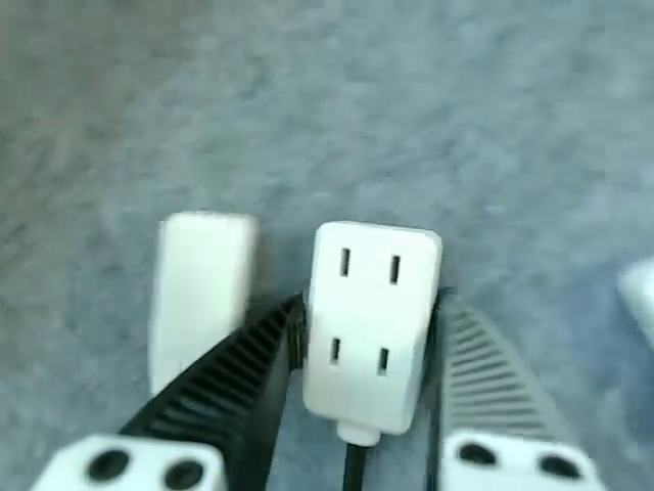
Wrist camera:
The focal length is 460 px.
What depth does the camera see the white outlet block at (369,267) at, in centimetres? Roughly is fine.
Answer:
11 centimetres or so.
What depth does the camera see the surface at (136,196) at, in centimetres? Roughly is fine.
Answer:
15 centimetres or so.
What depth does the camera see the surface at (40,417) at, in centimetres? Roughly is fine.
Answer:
16 centimetres or so.
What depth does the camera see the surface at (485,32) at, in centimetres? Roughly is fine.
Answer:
11 centimetres or so.
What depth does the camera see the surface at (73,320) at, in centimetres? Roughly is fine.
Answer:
15 centimetres or so.
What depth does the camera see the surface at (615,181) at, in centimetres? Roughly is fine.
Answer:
11 centimetres or so.
